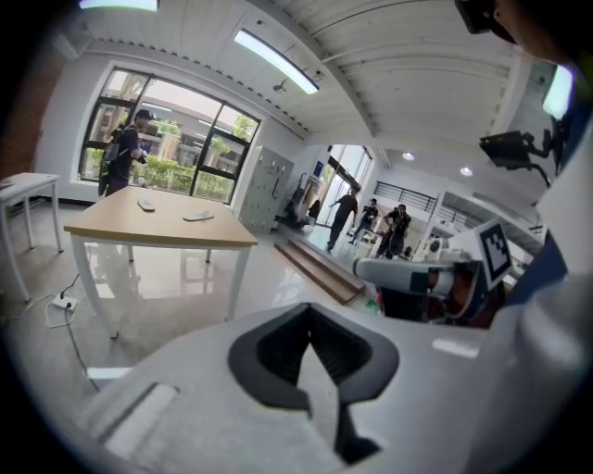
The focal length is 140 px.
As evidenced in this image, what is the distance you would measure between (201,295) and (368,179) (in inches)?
284.49

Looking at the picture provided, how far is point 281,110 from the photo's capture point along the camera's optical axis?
243.8 centimetres

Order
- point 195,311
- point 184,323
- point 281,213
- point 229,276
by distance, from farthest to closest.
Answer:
point 281,213
point 229,276
point 195,311
point 184,323

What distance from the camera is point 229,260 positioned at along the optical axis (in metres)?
1.688

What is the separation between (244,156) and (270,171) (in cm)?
80.6

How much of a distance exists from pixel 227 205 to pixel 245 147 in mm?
1402

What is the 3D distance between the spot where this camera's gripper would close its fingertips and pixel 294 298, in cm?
152.1

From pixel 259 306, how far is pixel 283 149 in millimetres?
3330

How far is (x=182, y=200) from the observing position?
95.1cm

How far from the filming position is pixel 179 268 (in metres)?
1.156

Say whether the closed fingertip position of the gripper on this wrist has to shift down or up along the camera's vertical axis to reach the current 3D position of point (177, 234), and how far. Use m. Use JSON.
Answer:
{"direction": "up", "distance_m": 0.053}

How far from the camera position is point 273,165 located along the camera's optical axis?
2.659 m

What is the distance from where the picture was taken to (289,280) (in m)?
1.791

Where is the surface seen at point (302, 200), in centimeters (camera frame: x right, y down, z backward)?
(3.3, -92.6, -368.3)

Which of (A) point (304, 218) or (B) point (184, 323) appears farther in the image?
(A) point (304, 218)

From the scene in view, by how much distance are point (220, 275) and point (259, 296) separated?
499 millimetres

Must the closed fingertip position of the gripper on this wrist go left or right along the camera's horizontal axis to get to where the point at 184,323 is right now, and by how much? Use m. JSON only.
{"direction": "left", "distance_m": 0.838}

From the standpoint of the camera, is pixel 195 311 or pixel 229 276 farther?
pixel 229 276

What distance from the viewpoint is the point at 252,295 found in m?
1.277

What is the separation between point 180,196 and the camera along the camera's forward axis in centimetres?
101.1

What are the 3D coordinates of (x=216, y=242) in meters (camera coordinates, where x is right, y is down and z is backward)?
(-0.412, 0.037, -0.612)

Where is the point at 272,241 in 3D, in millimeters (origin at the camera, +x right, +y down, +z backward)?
(-606, 141, -2918)

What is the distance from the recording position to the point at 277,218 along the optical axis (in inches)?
148.17

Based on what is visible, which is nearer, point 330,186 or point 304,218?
point 304,218

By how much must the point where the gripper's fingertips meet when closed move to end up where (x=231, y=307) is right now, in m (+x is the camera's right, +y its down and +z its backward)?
(-0.514, 0.478, -0.763)

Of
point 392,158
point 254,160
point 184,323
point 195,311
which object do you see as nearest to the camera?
point 184,323

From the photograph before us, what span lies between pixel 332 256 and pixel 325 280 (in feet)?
2.958
